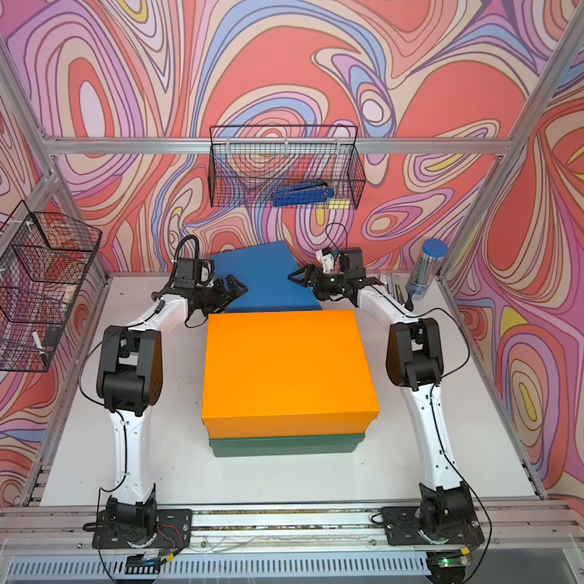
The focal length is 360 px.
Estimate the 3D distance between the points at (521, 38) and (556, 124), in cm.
20.1
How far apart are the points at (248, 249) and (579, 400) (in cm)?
90.2
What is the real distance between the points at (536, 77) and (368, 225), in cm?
50.2
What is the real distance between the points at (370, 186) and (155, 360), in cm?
79.4
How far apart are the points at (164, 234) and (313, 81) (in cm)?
60.9
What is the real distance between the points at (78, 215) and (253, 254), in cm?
54.3
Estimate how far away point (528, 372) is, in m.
0.873
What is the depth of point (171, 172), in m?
0.990
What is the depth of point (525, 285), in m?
0.882
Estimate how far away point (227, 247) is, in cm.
118.6
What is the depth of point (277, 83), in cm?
83.5
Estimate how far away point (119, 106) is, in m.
0.855
